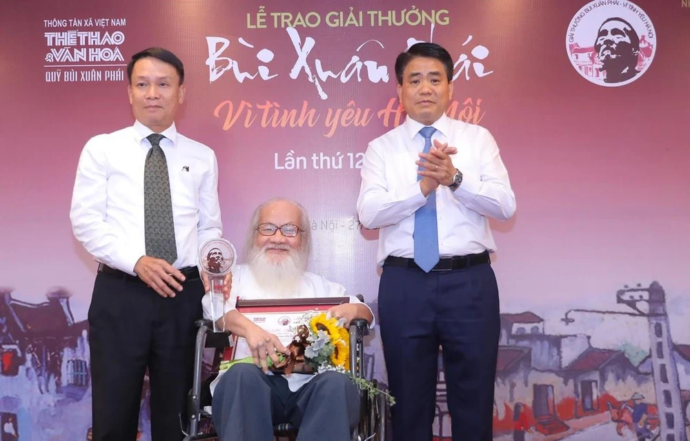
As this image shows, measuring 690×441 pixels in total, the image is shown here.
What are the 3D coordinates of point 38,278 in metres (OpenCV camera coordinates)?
(-1.80, 0.34, 4.03)

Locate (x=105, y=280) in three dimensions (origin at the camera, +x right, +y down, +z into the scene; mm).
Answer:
(-1094, 276, 3137)

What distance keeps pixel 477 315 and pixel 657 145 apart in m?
1.71

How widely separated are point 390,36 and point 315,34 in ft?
1.46

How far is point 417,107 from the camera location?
3252 millimetres

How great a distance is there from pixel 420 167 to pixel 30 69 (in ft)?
8.11

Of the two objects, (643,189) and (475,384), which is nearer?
(475,384)

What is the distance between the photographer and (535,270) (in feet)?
13.0

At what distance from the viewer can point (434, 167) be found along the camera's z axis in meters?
2.90

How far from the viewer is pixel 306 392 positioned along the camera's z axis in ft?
8.86

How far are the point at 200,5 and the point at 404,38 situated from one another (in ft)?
4.01

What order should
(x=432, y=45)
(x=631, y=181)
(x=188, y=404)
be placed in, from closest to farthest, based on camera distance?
(x=188, y=404)
(x=432, y=45)
(x=631, y=181)

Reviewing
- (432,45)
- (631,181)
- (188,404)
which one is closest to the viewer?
(188,404)

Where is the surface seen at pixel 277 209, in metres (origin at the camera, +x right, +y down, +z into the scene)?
(-0.33, -0.05, 3.38)

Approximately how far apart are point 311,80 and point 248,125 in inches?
18.0

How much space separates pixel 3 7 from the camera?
13.4 ft

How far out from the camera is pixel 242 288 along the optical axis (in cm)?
330

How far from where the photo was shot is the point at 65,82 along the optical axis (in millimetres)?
4074

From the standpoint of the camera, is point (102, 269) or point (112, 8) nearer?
point (102, 269)

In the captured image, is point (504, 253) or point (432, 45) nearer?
point (432, 45)

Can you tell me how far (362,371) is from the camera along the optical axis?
2920 mm

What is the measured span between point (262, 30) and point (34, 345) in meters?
2.29

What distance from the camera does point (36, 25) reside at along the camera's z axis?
4.08 m
